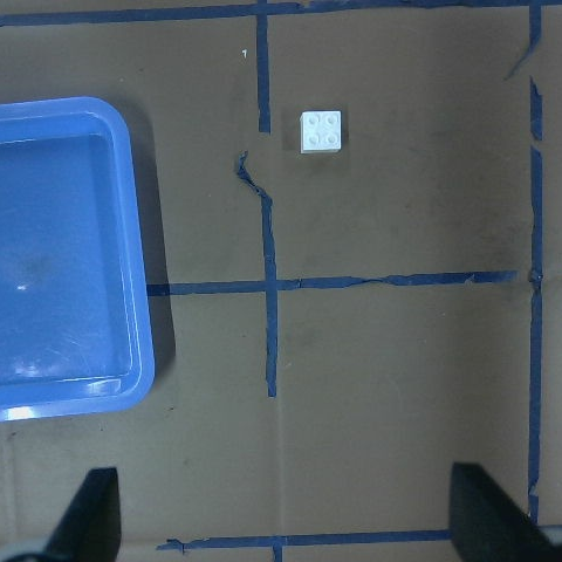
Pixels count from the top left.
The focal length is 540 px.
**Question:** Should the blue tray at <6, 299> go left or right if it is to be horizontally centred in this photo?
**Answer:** Right.

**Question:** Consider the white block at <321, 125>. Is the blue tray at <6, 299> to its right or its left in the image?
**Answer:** Left.

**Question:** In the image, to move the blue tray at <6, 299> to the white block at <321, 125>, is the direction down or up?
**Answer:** Up.

